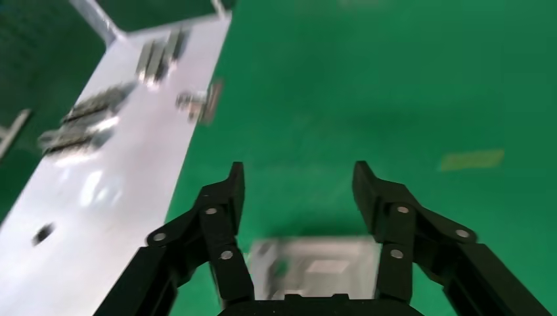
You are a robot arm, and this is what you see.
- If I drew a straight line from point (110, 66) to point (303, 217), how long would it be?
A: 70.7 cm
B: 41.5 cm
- A
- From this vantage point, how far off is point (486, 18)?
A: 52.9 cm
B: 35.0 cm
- B
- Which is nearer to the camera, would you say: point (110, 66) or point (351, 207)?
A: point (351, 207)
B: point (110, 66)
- A
